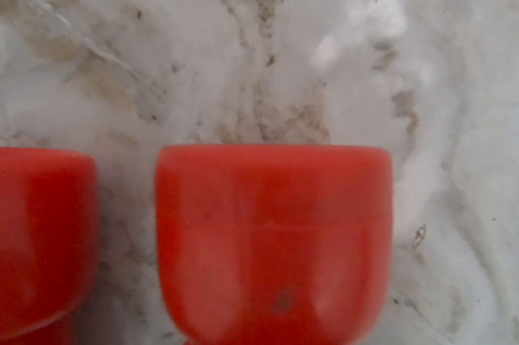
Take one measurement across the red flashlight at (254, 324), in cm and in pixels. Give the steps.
Actual size ≈ 3.5 cm
Opposite edges: (176, 324), (373, 324)
Size in pixels = 373 − 176 = 197 px
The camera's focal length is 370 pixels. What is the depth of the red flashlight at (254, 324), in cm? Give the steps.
Depth = focal length × actual size ÷ size in pixels = 370 × 3.5 ÷ 197 = 6.6 cm
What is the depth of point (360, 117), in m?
0.096
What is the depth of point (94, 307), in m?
0.104
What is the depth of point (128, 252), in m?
0.102
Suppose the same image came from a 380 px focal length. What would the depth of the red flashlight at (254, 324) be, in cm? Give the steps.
Depth = focal length × actual size ÷ size in pixels = 380 × 3.5 ÷ 197 = 6.8 cm
